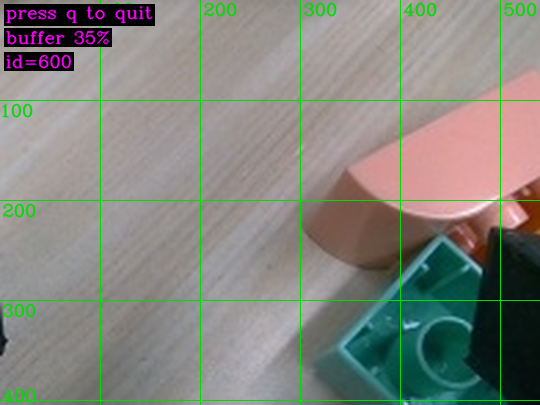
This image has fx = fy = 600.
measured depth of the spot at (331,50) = 162 mm
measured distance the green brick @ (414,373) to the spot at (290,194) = 50 mm
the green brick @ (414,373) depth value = 113 mm
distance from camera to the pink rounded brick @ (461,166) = 117 mm
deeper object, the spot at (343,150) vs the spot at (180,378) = The spot at (343,150)
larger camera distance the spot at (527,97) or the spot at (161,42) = The spot at (161,42)
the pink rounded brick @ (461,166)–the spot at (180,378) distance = 69 mm
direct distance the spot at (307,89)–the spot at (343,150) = 19 mm
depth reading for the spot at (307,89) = 156 mm
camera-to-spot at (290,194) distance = 144 mm
